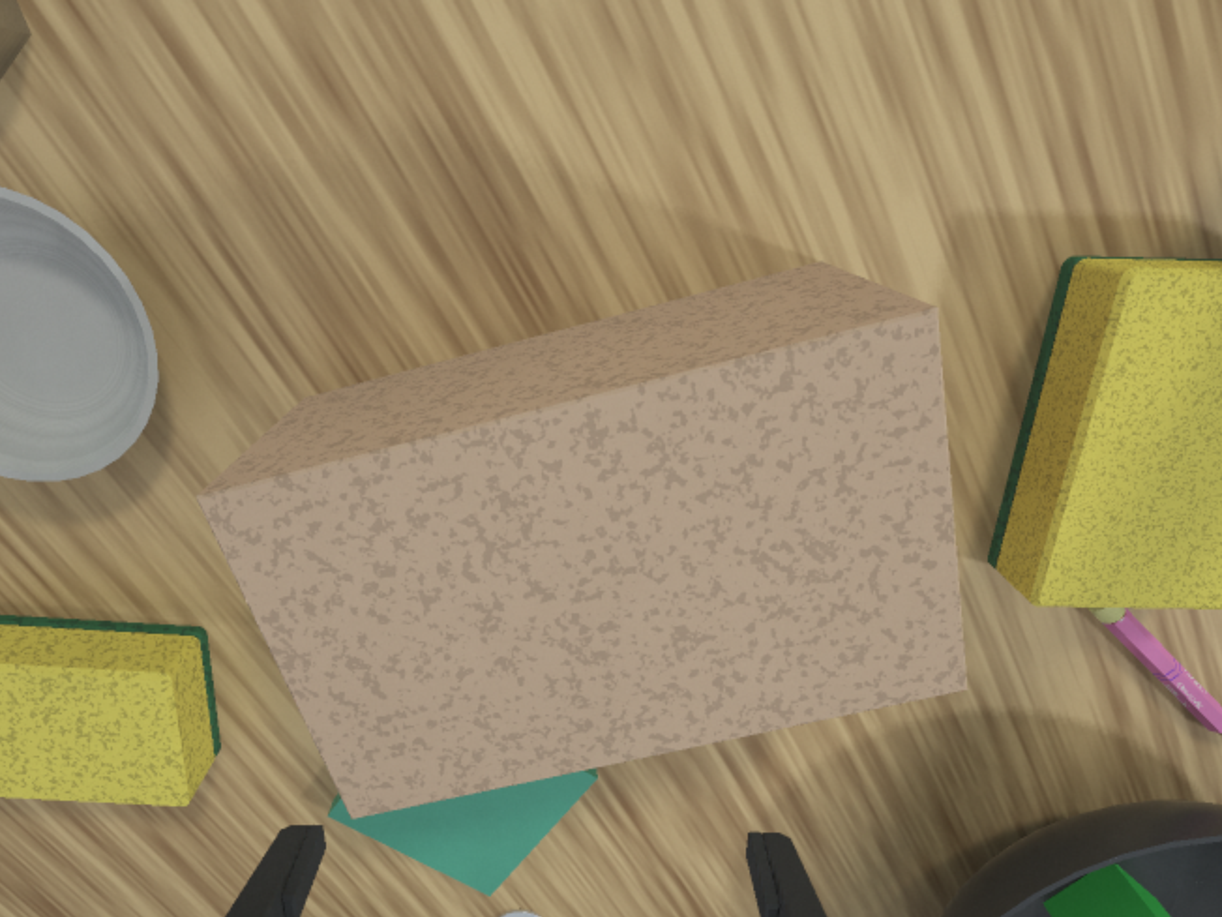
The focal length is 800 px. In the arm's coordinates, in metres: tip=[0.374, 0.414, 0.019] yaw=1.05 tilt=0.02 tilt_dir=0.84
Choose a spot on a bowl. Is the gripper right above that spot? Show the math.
Bowl: at (17, 334)
Going straight down, the gripper lands at: (546, 591)
Error right in the image ≈ -0.178 m
Error up in the image ≈ 0.048 m
Image right, in the arm's axes = (cos(yaw), sin(yaw)) = (cos(1.05), sin(1.05)) = (0.498, 0.867)
Image up, in the arm's axes = (-sin(yaw), cos(yaw)) = (-0.867, 0.498)
Move = error right * image right + error up * image up = -0.178 * (0.498, 0.867) + 0.048 * (-0.867, 0.498) = (-0.130, -0.130) m
Target = tip + move = (0.374, 0.414) + (-0.130, -0.130) = (0.244, 0.284) m
Distance to move = sqrt((-0.130)^2 + (-0.130)^2) = 0.184 m
Lined up (within 0.02 m)? 0.184 >= 0.02, so no
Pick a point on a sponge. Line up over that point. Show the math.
Sponge: at (1132, 441)
Going straight down, the gripper lands at: (546, 591)
Error right in the image ≈ 0.186 m
Error up in the image ≈ 0.022 m
Image right, in the arm's axes = (cos(yaw), sin(yaw)) = (cos(1.05), sin(1.05)) = (0.498, 0.867)
Image up, in the arm's axes = (-sin(yaw), cos(yaw)) = (-0.867, 0.498)
Move = error right * image right + error up * image up = 0.186 * (0.498, 0.867) + 0.022 * (-0.867, 0.498) = (0.074, 0.172) m
Target = tip + move = (0.374, 0.414) + (0.074, 0.172) = (0.448, 0.586) m
Distance to move = sqrt(0.074^2 + 0.172^2) = 0.187 m
Lined up before moving (within 0.02 m)? 0.187 >= 0.02, so no
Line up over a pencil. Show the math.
Pencil: at (1166, 670)
Going straight down, the gripper lands at: (546, 591)
Error right in the image ≈ 0.245 m
Error up in the image ≈ -0.081 m
Image right, in the arm's axes = (cos(yaw), sin(yaw)) = (cos(1.05), sin(1.05)) = (0.498, 0.867)
Image up, in the arm's axes = (-sin(yaw), cos(yaw)) = (-0.867, 0.498)
Move = error right * image right + error up * image up = 0.245 * (0.498, 0.867) + (-0.081) * (-0.867, 0.498) = (0.192, 0.172) m
Target = tip + move = (0.374, 0.414) + (0.192, 0.172) = (0.566, 0.586) m
Distance to move = sqrt(0.192^2 + 0.172^2) = 0.258 m
Lined up before moving (within 0.02 m)? 0.258 >= 0.02, so no
